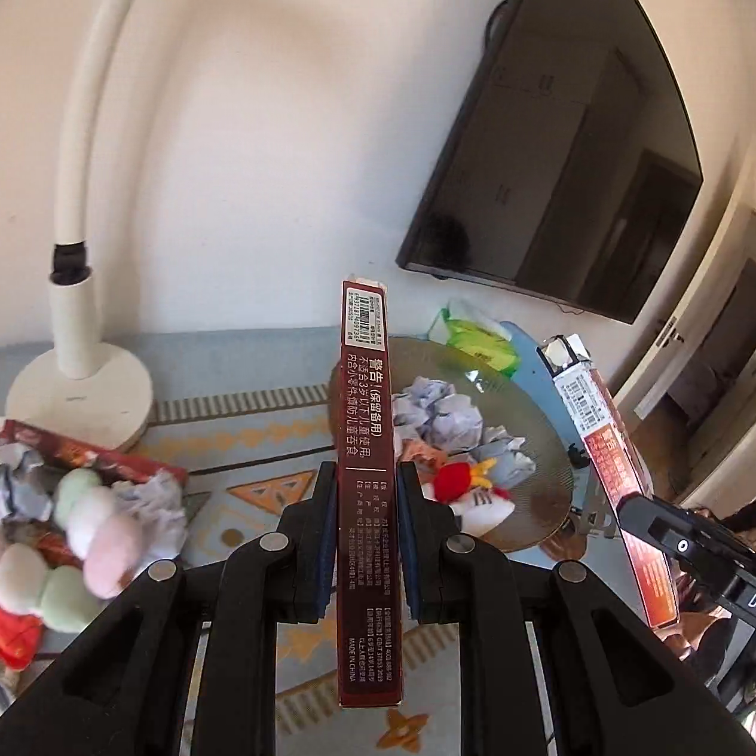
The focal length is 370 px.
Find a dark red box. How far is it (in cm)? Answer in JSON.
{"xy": [366, 457], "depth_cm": 11.2}
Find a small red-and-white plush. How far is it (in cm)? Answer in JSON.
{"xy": [465, 487], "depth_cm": 28.2}
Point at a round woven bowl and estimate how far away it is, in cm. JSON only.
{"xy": [542, 445], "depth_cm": 38.5}
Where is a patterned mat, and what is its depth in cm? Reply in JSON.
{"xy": [262, 439], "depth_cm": 33.5}
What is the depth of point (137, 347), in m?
0.35
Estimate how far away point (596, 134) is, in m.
0.34
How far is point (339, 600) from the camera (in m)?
0.09
